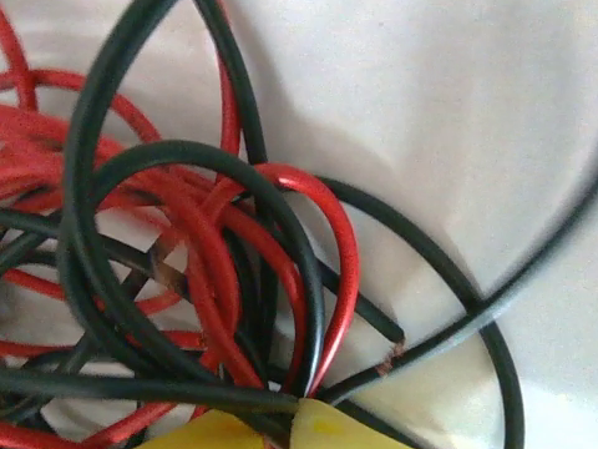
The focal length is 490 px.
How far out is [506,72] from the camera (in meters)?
0.084

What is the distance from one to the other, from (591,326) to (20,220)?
4.44 inches

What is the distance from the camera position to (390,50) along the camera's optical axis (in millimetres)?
88

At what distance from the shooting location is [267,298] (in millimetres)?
102

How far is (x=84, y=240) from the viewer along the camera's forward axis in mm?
69

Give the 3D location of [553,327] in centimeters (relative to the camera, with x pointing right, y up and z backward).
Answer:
(4.8, -1.9, -9.3)

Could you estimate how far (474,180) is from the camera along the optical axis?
3.54 inches

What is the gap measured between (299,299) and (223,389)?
0.024m

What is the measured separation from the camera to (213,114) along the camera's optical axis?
0.101 meters

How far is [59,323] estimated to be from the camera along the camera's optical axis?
12.5 centimetres

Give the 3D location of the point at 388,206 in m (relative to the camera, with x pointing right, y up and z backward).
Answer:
(0.017, 0.003, -0.094)

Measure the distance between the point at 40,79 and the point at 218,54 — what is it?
0.042 m

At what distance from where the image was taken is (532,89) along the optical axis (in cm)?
8.4

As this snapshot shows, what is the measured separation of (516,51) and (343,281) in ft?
0.160

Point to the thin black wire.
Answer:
[81,154]
